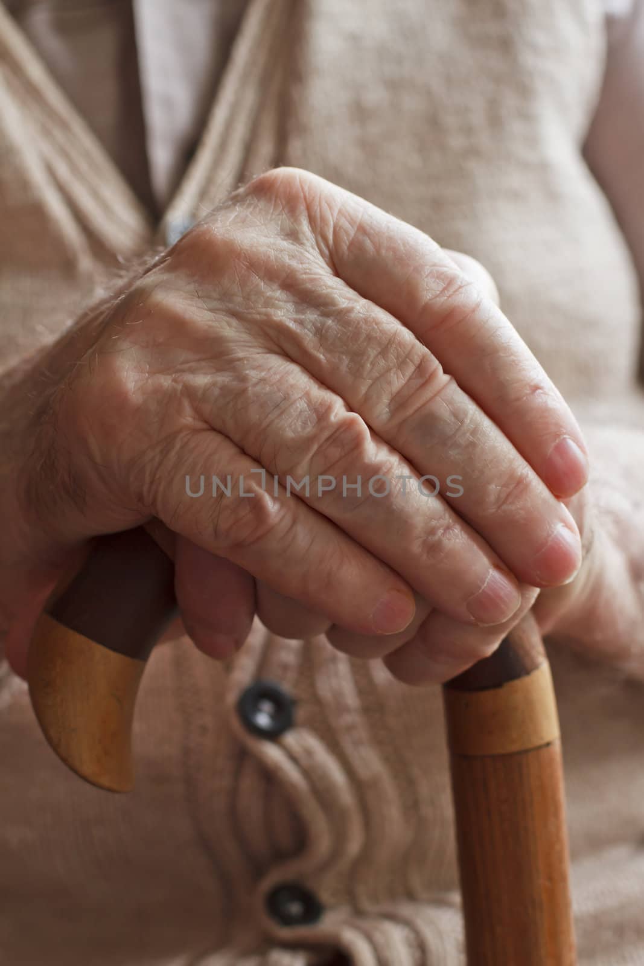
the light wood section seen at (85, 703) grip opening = 23 mm
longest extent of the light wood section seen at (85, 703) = 39 mm
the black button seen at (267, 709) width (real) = 17 mm
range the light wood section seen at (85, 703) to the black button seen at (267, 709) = 126 mm
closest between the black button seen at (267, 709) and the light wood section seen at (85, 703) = The light wood section
